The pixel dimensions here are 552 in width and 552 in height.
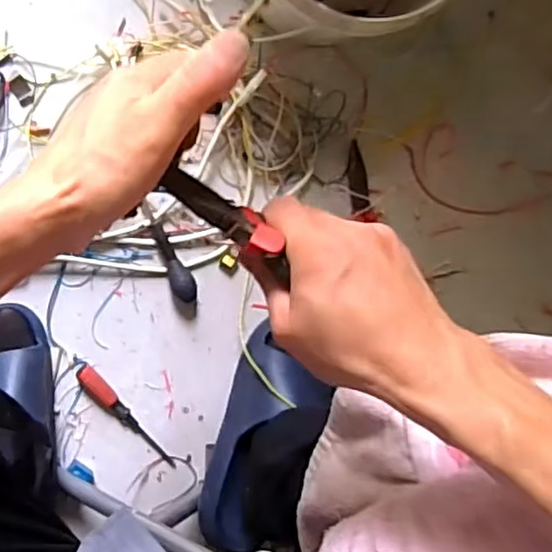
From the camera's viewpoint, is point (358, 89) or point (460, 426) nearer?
point (460, 426)

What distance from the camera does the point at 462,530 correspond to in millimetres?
400

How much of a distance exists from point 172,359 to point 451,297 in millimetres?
366

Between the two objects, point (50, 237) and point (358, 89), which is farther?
point (358, 89)

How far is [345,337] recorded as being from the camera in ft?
1.124

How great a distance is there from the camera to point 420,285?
1.216ft

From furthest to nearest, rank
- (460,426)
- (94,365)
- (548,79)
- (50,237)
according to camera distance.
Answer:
1. (548,79)
2. (94,365)
3. (460,426)
4. (50,237)

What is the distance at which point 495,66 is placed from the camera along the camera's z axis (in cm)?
82.1

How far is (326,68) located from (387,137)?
0.110 m

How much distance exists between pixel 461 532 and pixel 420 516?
1.32 inches

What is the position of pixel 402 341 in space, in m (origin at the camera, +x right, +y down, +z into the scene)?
(0.061, 0.033, 0.350)

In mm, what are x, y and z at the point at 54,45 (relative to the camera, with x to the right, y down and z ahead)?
(-254, -267, 684)

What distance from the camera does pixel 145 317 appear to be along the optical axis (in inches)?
30.09

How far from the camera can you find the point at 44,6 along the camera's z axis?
67.6cm

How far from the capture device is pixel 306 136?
2.493ft

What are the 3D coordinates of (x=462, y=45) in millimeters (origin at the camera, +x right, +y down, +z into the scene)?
(212, -275, 804)

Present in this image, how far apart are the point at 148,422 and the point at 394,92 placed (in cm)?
50.0

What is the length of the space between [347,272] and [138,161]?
0.410 feet

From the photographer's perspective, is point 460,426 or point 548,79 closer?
point 460,426

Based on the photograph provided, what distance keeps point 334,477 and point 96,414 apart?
0.330 metres

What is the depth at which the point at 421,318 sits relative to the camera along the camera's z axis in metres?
0.359

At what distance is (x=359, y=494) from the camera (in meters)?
0.529

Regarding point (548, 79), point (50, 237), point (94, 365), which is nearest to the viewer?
point (50, 237)
